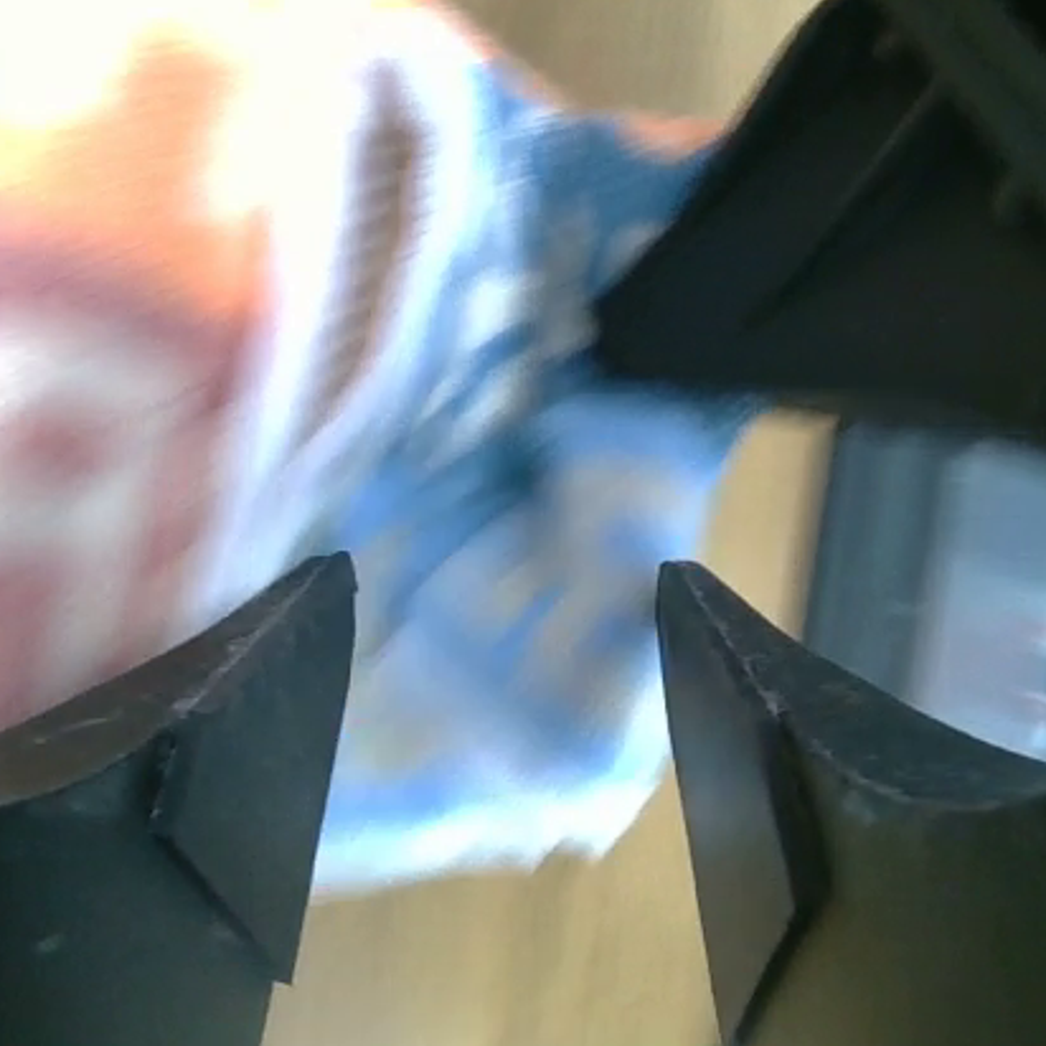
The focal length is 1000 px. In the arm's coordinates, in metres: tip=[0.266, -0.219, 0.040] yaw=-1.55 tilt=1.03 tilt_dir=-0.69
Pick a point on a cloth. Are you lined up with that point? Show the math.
Cloth: pixel (163, 265)
Where the gripper would land, going straight down: (403, 550)
Gap right in the picture ≈ -0.039 m
Gap up in the picture ≈ 0.046 m
Picture right, in the arm's axes = (cos(yaw), sin(yaw)) = (cos(-1.55), sin(-1.55)) = (0.021, -1.000)
Picture up, in the arm's axes = (-sin(yaw), cos(yaw)) = (1.000, 0.021)
Move = gap right × picture right + gap up × picture up = -0.039 × (0.021, -1.000) + 0.046 × (1.000, 0.021) = (0.045, 0.040) m
Goal = tip + move = (0.266, -0.219) + (0.045, 0.040) = (0.311, -0.179) m
Length of the move = √(0.045² + 0.040²) = 0.060 m
Lined up (within 0.02 m)? 0.060 ≥ 0.02, so no
